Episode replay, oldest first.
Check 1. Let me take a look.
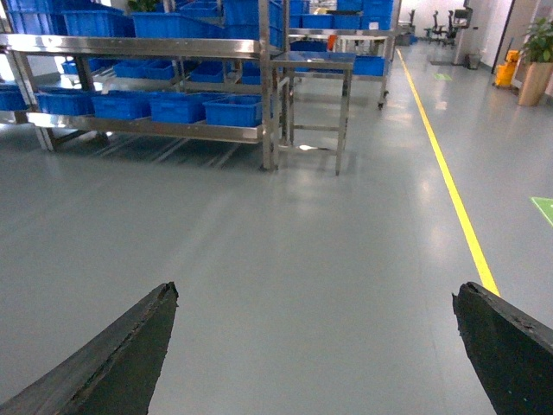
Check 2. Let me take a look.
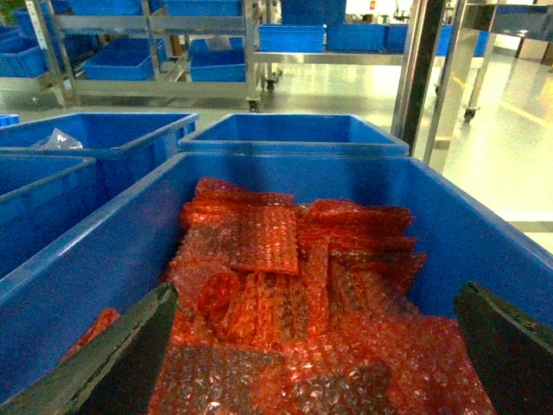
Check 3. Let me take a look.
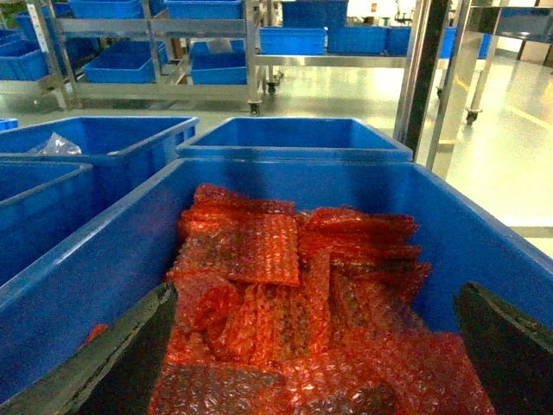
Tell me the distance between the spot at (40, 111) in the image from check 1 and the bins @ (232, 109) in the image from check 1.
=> around 5.3 feet
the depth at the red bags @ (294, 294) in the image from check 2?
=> around 1.1 feet
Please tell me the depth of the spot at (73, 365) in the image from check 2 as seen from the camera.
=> around 0.2 feet
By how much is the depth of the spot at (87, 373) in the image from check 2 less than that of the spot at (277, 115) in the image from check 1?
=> 7.9 feet
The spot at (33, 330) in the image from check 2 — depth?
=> around 0.7 feet
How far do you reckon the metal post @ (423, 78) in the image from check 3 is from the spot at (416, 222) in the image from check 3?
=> around 1.3 feet
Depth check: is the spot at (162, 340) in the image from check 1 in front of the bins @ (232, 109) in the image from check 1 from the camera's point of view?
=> yep
